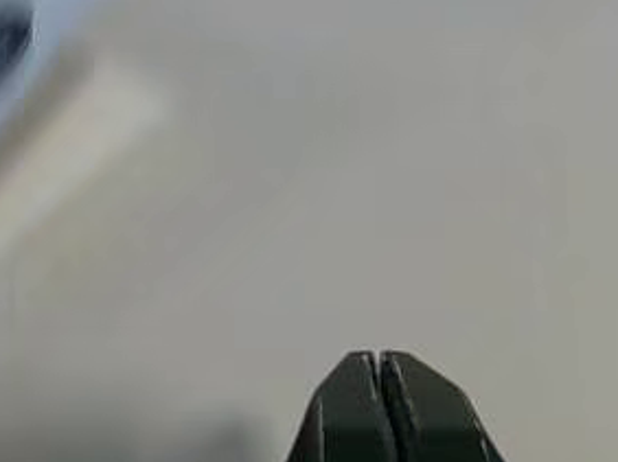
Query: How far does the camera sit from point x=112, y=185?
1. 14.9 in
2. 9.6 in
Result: 2
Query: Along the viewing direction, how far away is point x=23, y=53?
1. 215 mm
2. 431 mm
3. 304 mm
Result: 1
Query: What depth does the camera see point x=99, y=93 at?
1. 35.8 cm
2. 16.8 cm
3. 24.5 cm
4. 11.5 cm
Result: 3
